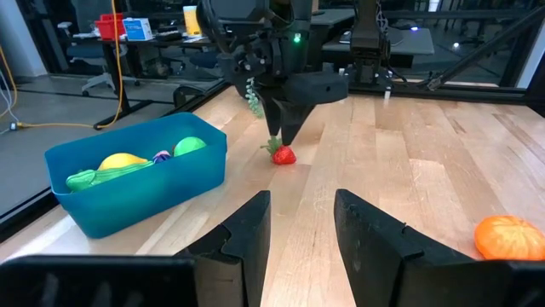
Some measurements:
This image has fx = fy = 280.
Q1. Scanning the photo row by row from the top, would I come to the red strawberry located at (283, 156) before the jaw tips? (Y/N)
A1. Y

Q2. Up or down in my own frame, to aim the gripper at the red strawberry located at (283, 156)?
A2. down

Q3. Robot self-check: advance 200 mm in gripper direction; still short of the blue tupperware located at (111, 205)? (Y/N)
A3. N

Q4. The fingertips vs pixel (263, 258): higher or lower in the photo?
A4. higher

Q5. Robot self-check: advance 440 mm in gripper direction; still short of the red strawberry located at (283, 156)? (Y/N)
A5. N

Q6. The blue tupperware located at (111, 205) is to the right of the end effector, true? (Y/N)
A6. N

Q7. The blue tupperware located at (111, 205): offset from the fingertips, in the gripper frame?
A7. left 178 mm; down 87 mm; forward 148 mm

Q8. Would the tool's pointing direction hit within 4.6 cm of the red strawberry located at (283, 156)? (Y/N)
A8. N

